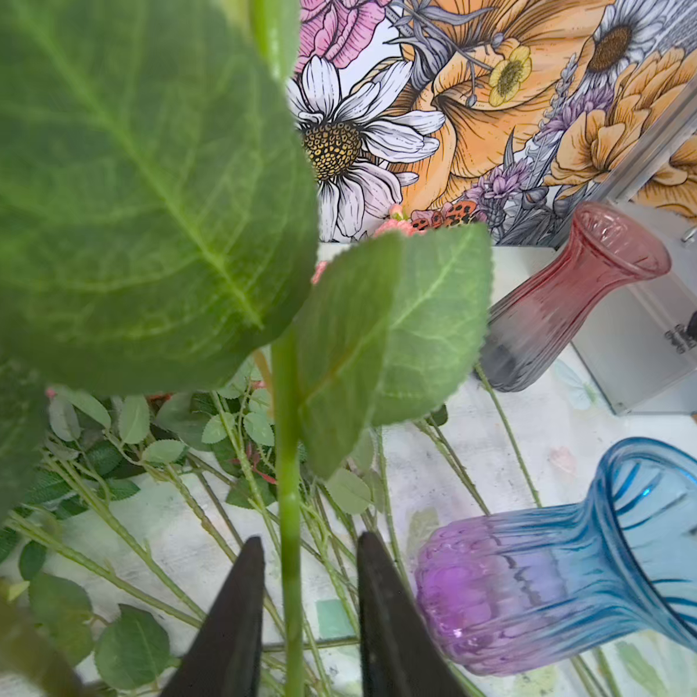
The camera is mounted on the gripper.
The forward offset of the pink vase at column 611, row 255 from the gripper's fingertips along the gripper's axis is twenty-nine centimetres.
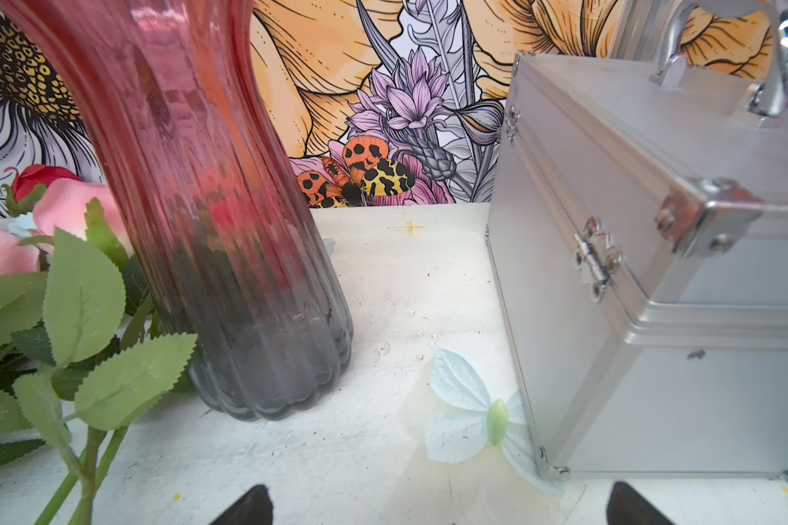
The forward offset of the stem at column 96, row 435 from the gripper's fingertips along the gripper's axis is six centimetres.
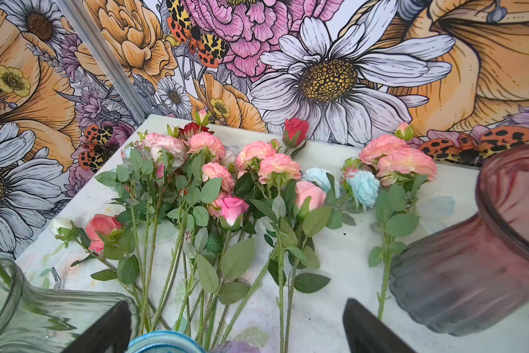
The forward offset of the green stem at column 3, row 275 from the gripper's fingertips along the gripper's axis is nine centimetres.
